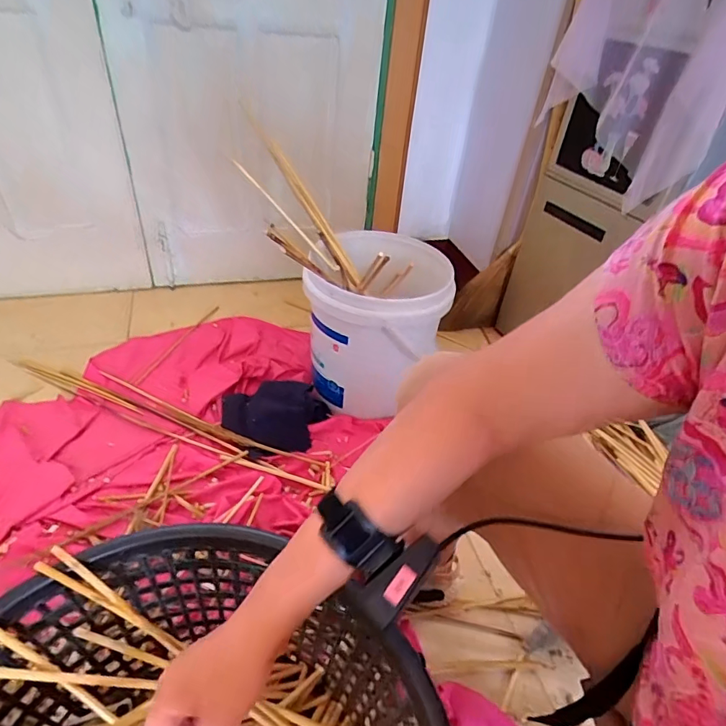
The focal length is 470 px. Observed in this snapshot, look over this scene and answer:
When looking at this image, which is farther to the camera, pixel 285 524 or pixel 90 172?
pixel 90 172

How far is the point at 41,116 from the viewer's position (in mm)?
1065

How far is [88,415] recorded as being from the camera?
36.85 inches

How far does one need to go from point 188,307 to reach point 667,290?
4.028ft

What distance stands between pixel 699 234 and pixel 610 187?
2.520 feet

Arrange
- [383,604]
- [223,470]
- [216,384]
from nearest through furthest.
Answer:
[383,604] < [223,470] < [216,384]

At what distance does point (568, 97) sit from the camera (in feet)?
2.762

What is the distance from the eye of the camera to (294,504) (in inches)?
31.73

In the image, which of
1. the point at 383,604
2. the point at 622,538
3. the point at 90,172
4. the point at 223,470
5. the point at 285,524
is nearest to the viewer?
the point at 383,604

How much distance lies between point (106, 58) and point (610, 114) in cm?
102.8

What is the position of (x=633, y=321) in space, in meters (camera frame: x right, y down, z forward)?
(0.133, -0.021, 0.231)

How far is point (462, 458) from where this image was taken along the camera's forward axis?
339 millimetres

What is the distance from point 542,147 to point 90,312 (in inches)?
44.22

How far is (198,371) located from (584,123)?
0.965 meters

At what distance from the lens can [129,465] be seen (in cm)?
86.0

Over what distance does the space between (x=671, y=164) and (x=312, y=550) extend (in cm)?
96.3

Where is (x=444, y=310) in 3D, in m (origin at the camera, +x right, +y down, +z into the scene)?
(0.143, -0.092, 0.826)

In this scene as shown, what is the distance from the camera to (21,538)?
732 mm

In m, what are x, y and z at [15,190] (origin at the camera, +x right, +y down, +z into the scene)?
(-0.840, -0.418, 1.136)

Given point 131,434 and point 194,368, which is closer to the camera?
point 131,434

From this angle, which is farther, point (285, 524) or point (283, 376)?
point (283, 376)

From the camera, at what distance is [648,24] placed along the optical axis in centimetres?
77.1

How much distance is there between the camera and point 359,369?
0.905m
